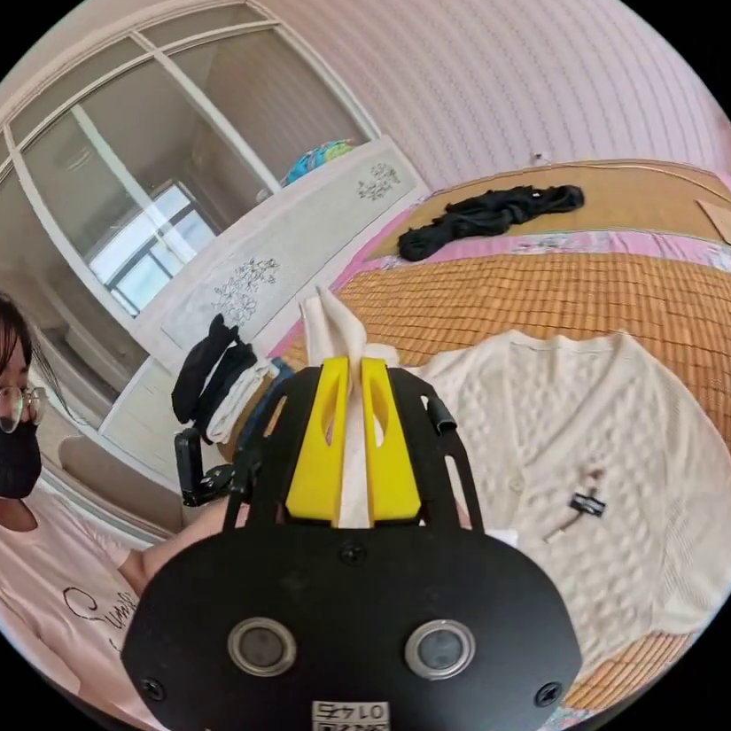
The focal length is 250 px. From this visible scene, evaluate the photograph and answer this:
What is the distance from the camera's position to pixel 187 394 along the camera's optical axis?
0.577 m

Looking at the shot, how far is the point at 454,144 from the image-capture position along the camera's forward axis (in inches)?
40.03

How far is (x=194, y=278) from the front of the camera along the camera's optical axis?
0.755m

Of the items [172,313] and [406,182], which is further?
[406,182]

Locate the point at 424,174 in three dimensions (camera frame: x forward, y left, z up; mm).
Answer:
(1275, -388, 1193)

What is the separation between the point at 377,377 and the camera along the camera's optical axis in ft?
0.340

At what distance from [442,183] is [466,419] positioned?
1.545 m

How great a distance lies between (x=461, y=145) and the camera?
1001mm

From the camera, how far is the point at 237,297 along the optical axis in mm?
864

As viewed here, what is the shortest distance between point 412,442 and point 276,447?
43 millimetres

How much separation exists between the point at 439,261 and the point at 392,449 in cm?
79.0

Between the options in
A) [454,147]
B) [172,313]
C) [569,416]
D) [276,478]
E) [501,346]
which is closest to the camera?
[276,478]

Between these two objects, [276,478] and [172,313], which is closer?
[276,478]

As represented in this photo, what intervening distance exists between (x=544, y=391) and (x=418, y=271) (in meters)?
0.563

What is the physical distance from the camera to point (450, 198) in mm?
1048

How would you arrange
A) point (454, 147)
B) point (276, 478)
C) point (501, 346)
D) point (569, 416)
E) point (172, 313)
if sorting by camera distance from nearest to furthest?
point (276, 478)
point (569, 416)
point (501, 346)
point (172, 313)
point (454, 147)

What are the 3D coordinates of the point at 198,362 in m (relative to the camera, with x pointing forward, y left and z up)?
(0.583, 0.451, 0.006)

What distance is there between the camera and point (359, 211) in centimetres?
109.1

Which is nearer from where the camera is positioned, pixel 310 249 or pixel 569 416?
pixel 569 416

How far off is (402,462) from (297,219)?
44.22 inches

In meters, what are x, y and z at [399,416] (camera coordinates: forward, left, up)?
(0.085, -0.012, -0.018)

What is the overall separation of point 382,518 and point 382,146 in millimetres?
1659

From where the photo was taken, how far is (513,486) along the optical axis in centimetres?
26.9
